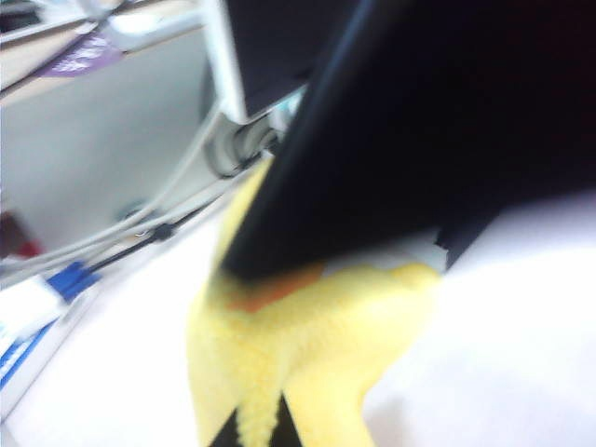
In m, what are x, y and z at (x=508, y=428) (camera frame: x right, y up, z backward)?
(0.137, -0.138, -0.286)

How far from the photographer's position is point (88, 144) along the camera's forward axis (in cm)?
37.1

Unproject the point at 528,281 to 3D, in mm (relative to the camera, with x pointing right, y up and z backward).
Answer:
(196, -50, -375)

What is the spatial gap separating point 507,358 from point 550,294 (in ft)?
0.265

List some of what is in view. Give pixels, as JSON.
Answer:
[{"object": "rag", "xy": [317, 364]}]

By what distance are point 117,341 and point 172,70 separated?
24.8 cm

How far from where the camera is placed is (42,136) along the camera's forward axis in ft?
1.117

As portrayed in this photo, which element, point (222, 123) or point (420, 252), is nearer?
point (420, 252)

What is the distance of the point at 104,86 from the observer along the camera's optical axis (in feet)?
1.182

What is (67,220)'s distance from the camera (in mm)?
389

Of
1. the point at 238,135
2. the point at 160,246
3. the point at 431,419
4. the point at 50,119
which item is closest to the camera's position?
the point at 431,419

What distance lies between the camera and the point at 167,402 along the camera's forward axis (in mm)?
312

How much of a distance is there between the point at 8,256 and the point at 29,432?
16.3 cm

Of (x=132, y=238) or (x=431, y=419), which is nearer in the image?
(x=431, y=419)

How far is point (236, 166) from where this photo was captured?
1.588 feet

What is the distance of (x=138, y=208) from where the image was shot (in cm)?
44.0

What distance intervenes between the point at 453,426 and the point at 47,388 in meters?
0.300

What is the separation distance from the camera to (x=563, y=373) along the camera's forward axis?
0.312 metres
